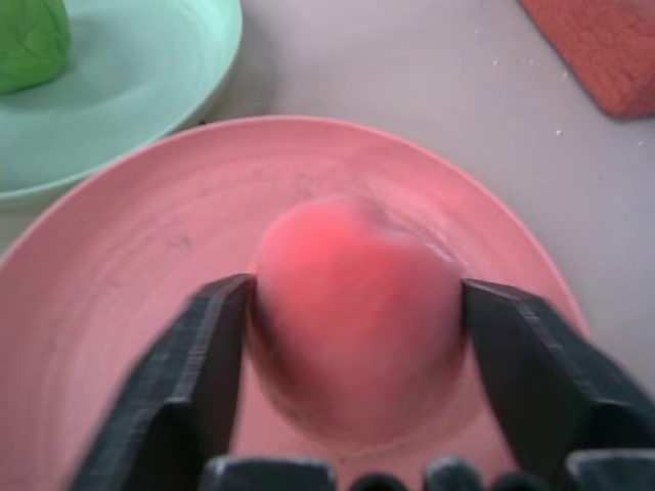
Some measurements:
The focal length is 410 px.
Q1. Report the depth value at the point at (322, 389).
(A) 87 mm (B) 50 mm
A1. A

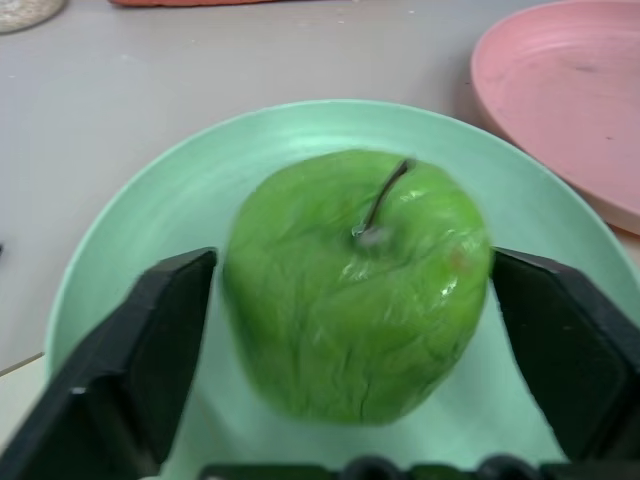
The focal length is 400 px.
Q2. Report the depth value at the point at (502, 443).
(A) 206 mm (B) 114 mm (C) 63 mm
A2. B

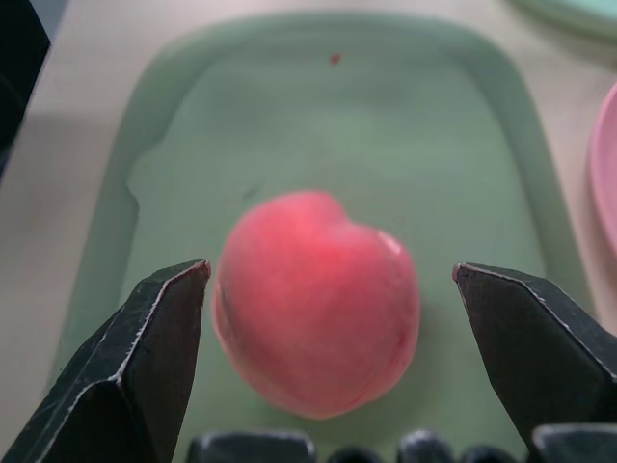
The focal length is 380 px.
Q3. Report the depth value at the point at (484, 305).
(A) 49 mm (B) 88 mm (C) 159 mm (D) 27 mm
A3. B

